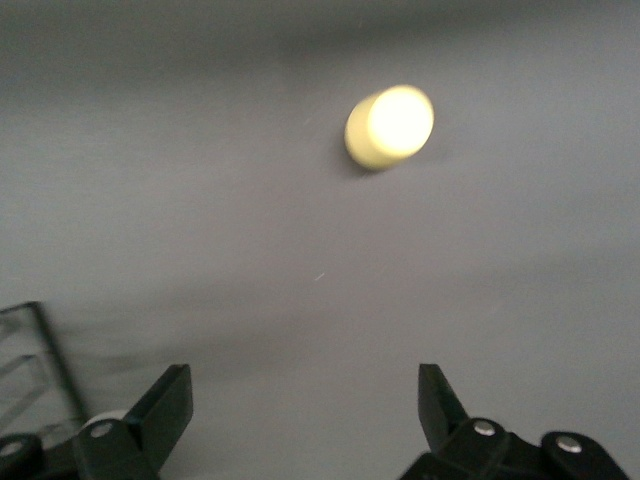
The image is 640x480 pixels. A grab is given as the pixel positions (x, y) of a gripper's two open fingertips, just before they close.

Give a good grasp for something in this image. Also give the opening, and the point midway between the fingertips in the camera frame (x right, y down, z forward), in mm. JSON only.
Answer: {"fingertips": [[369, 87], [403, 171]], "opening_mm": 84, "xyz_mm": [61, -106, 366]}

